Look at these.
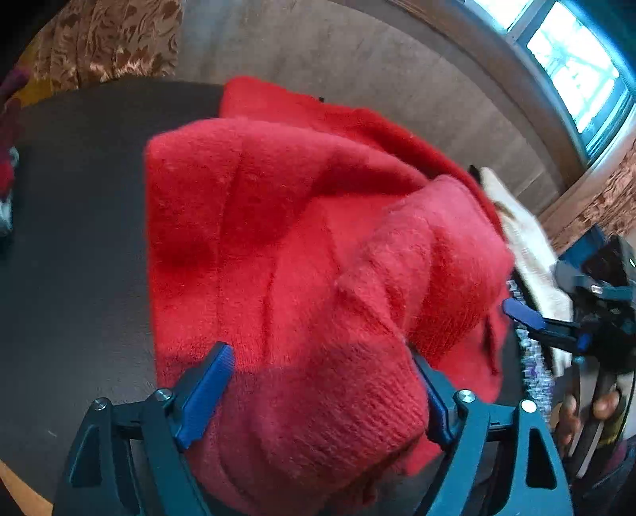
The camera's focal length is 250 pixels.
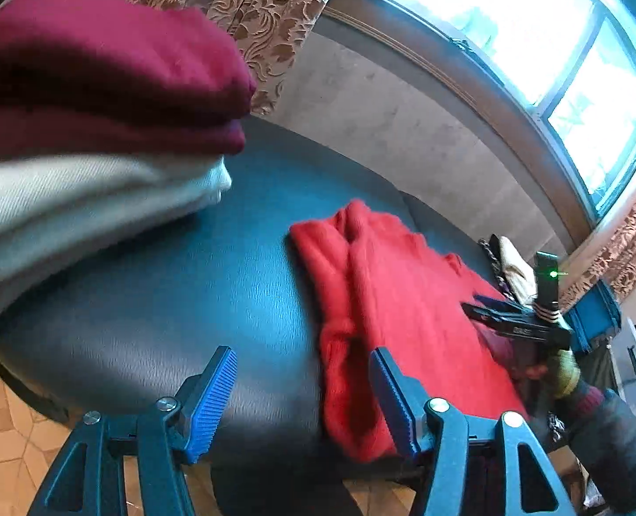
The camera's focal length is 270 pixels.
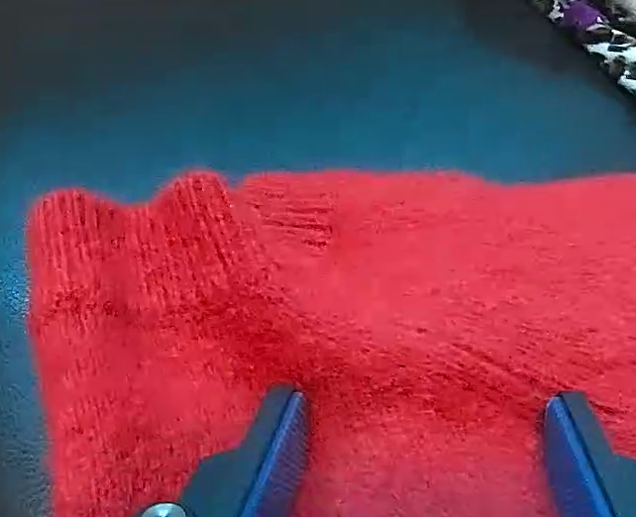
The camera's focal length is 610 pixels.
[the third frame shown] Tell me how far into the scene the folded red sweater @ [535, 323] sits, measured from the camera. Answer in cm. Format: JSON {"answer_cm": 13.7}
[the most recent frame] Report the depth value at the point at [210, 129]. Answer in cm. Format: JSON {"answer_cm": 21.0}
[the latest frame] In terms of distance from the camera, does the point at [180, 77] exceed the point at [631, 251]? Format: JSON {"answer": true}
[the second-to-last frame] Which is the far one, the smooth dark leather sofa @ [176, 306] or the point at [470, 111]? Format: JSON {"answer": "point at [470, 111]"}
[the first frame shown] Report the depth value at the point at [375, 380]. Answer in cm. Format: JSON {"answer_cm": 7.2}
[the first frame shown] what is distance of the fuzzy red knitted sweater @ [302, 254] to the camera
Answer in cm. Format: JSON {"answer_cm": 14.6}
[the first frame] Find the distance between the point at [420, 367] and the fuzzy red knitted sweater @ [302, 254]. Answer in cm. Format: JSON {"answer_cm": 9.1}
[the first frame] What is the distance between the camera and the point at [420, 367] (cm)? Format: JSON {"answer_cm": 9.1}
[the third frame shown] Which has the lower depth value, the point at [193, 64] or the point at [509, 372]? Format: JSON {"answer": "point at [509, 372]"}
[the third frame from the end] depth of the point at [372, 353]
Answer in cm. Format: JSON {"answer_cm": 7.7}
